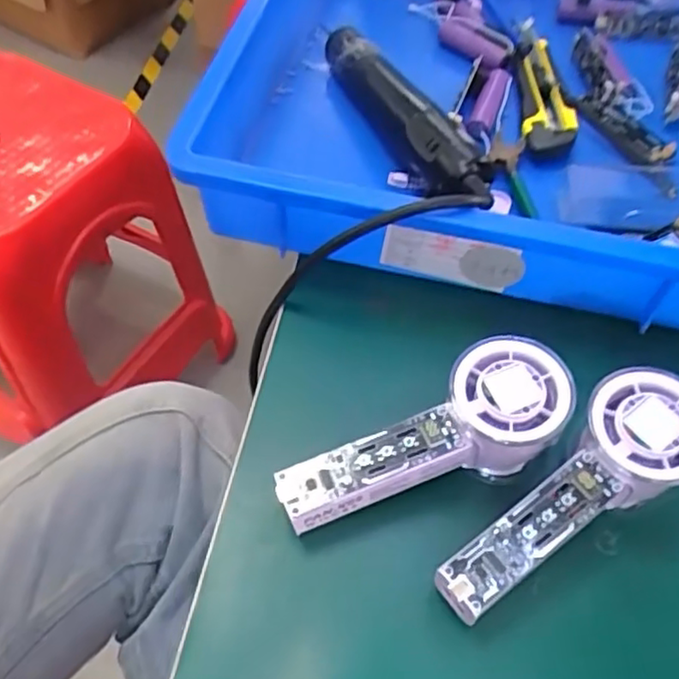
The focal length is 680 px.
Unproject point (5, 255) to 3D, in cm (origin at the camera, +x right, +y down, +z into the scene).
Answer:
(-39.4, -10.0, 80.3)

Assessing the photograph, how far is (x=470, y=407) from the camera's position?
0.327 m

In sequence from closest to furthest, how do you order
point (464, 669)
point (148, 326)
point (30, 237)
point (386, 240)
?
1. point (464, 669)
2. point (386, 240)
3. point (30, 237)
4. point (148, 326)

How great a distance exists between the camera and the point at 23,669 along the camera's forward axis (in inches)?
16.11

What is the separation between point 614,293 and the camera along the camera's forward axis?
15.57 inches

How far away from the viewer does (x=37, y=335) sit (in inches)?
35.17

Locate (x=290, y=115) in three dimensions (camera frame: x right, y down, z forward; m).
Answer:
(-0.039, -0.179, 0.545)

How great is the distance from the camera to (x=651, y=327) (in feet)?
1.350

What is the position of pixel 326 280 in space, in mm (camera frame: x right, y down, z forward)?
(-8, -36, 421)

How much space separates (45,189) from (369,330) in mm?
614

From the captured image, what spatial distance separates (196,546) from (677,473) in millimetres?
271

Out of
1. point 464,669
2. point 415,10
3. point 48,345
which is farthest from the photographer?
point 48,345

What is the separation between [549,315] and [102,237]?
1.165 metres

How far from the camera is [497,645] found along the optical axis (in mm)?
326

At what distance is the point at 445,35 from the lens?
1.927 ft

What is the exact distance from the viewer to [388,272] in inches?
16.98

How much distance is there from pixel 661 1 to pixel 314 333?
480 mm

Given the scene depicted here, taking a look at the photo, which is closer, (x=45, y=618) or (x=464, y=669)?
(x=464, y=669)

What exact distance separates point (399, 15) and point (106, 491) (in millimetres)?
470

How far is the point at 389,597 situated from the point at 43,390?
2.501 feet

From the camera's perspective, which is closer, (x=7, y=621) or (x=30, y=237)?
(x=7, y=621)

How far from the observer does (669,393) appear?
12.69 inches
